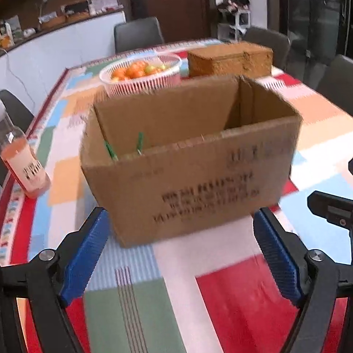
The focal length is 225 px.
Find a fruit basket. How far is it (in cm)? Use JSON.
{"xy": [140, 76], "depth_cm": 58.4}
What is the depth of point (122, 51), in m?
1.562
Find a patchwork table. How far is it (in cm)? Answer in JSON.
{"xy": [221, 286], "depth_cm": 22.9}
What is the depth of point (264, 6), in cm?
166.4
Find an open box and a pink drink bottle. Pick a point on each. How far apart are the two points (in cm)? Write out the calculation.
Open box: at (191, 166), depth ≈ 21.0 cm
Pink drink bottle: at (19, 155), depth ≈ 31.1 cm
Gap in the image plane ≈ 28.8 cm
Depth gap = 31.1 - 21.0 = 10.1 cm
Total distance = √(gap in the image plane² + depth gap²) = √(28.8² + 10.1²) = 30.5 cm
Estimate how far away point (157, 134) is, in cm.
34.9
